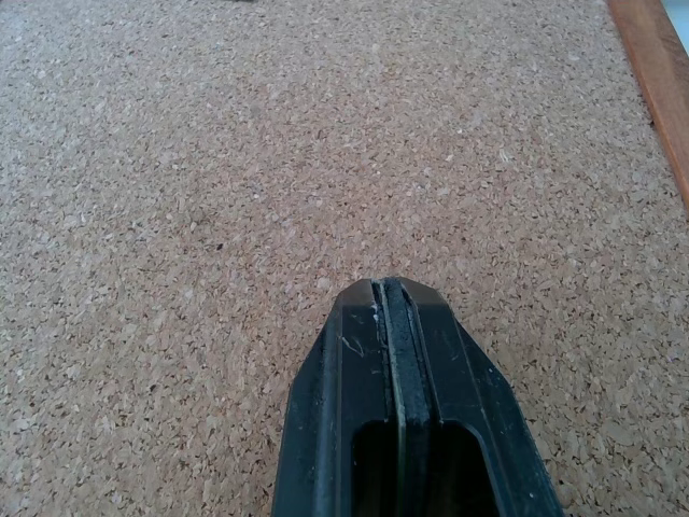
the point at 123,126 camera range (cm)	14
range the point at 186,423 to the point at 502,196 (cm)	10
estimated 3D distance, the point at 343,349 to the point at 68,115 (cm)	14
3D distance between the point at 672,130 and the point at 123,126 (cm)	18
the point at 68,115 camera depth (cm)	15
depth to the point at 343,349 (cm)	7
